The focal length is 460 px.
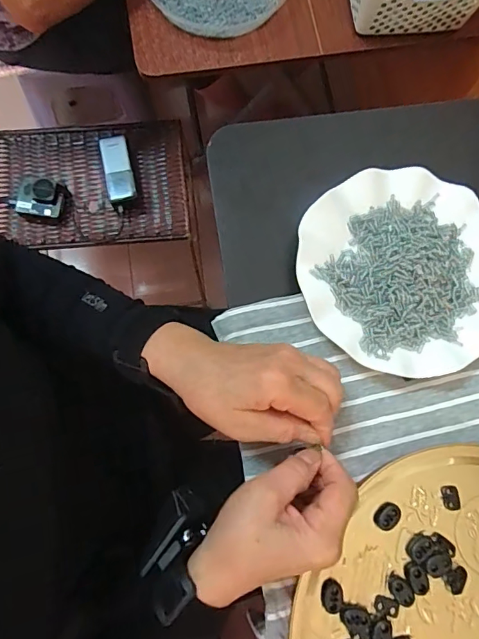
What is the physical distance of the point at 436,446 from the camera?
15.34 inches

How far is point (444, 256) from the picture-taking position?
403mm

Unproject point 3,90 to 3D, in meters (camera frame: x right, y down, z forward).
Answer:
(-0.527, -0.511, 0.980)

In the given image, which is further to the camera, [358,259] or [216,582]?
[358,259]

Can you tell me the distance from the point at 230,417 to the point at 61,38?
0.840 m

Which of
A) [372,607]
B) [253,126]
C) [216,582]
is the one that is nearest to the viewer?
[216,582]

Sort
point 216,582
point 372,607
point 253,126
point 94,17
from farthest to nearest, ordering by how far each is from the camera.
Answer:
point 94,17 → point 253,126 → point 372,607 → point 216,582

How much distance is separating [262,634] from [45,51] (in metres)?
0.987

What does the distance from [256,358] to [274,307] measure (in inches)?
3.56

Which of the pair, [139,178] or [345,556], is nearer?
[345,556]

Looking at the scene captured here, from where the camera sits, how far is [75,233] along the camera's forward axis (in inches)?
33.48

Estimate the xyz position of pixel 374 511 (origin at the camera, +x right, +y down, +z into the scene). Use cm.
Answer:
(10.8, 15.4, 37.8)

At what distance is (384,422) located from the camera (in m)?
0.395

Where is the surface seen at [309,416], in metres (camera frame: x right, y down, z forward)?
(0.048, 0.067, 0.324)

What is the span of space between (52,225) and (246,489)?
0.720 meters

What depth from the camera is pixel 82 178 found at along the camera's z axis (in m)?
0.883

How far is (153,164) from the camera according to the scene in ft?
2.883

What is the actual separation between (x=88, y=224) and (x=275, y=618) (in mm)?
721

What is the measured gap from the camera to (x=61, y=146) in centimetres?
88.1

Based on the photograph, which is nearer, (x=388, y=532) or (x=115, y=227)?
(x=388, y=532)

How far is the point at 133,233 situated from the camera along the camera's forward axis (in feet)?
2.805

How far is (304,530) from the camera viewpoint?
29.7cm

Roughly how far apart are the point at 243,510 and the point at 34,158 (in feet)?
2.736
